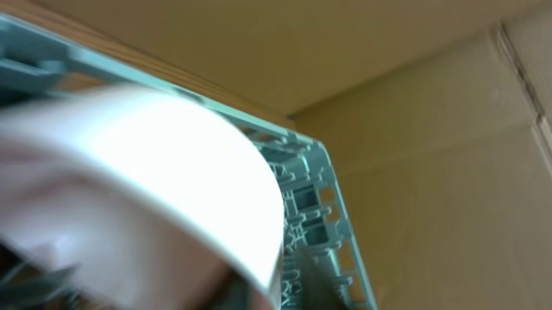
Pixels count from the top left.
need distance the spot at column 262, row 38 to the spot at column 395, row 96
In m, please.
They're about 0.391 m apart.
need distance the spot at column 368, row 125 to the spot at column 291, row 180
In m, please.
They're about 0.263 m apart.
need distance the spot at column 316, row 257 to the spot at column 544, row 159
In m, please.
They're about 0.444 m apart.
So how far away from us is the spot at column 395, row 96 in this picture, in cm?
The depth is 63.1 cm.
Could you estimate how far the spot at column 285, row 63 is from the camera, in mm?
Approximately 454 mm.
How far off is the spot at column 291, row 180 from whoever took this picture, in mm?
513 mm, roughly.
